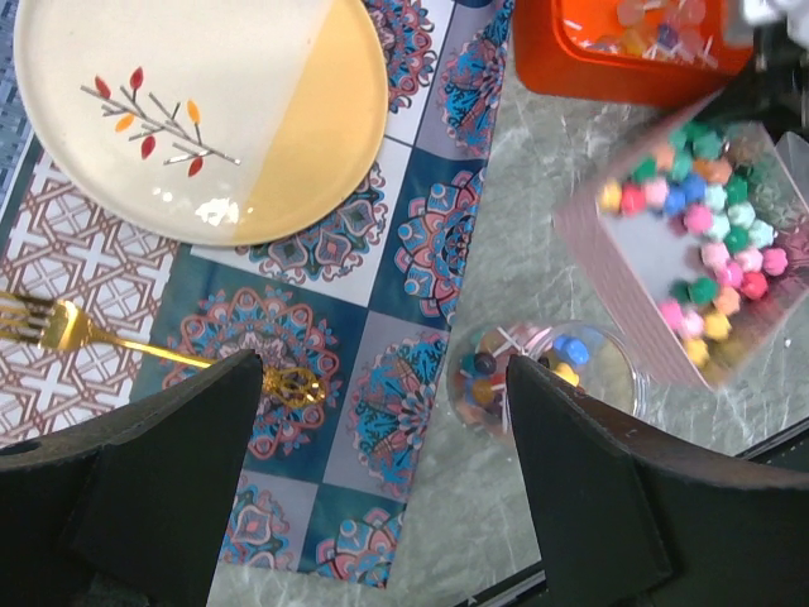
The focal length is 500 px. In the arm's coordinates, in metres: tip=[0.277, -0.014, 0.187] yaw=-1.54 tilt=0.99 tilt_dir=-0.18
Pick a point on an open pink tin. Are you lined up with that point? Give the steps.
Open pink tin: pixel (620, 272)
Where the gripper would land if lowered vertically: (315, 353)
Error right in the picture ≈ 0.213 m
Error up in the picture ≈ 0.059 m
Picture right, in the arm's axes = (cos(yaw), sin(yaw)) = (cos(-1.54), sin(-1.54)) = (0.031, -1.000)
Picture up, in the arm's axes = (-sin(yaw), cos(yaw)) = (1.000, 0.031)
Move = error right · picture right + error up · picture up = 0.213 · (0.031, -1.000) + 0.059 · (1.000, 0.031) = (0.066, -0.211) m
Target = tip + move = (0.277, -0.014) + (0.066, -0.211) = (0.343, -0.225) m
Length of the move = √(0.066² + (-0.211)²) = 0.221 m
Lined up (within 0.02 m)? 0.221 ≥ 0.02, so no
